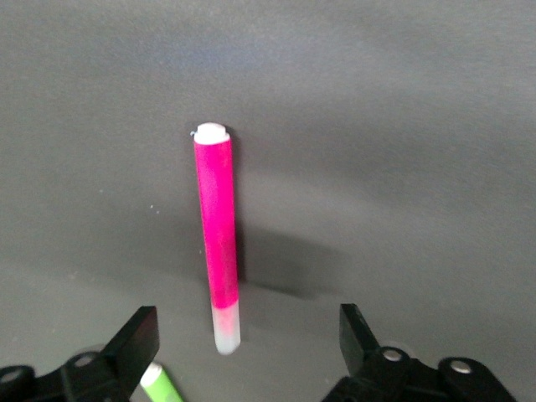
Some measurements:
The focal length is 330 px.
(1) Please work out how wide the pink marker is.
Solution: 15 millimetres
(2) Tell me the distance between the camera and the pink marker.
Solution: 135 millimetres
